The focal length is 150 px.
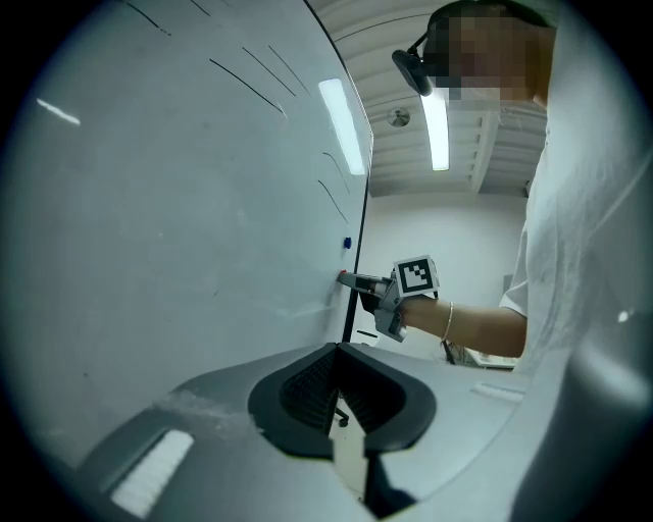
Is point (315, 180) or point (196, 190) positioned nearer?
point (196, 190)

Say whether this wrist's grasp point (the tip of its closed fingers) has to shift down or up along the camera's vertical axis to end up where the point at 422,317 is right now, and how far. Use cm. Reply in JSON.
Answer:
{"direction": "down", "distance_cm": 4.5}

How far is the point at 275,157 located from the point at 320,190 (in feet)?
0.314

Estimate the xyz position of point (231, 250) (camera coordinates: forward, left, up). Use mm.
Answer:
(117, 83, 10)

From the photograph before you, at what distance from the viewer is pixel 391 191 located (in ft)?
7.306

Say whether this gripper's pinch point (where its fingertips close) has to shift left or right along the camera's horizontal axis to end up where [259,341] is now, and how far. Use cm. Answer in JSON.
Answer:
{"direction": "left", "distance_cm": 8.4}

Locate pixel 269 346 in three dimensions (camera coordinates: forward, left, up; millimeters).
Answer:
(164, 70, -100)

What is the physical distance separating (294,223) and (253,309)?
0.360 ft

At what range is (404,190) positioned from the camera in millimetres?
2160

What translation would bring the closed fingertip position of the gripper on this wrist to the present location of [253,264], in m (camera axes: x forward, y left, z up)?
(0.029, 0.080, 0.051)

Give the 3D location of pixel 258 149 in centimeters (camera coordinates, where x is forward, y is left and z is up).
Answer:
(12.3, 6.9, 11.1)

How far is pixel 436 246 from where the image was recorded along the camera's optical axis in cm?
186.0

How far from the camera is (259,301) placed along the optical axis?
0.490 ft

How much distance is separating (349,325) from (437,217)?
7.443 ft

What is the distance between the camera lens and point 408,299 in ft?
0.828

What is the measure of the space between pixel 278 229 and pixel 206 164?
0.093 metres

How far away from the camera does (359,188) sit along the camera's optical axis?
395 mm

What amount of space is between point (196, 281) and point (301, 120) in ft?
0.753

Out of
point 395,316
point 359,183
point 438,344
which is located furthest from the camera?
point 438,344

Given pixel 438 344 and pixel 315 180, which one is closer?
pixel 315 180

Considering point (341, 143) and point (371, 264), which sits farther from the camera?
point (371, 264)

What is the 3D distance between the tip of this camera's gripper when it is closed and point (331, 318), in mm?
212

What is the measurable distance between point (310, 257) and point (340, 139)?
10.13 inches

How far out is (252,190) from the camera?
127 millimetres

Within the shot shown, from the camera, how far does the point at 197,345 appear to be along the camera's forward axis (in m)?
0.091

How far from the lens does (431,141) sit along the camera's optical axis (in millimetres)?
1006

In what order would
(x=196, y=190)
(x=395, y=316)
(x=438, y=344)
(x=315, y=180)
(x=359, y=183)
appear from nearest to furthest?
(x=196, y=190), (x=315, y=180), (x=395, y=316), (x=359, y=183), (x=438, y=344)
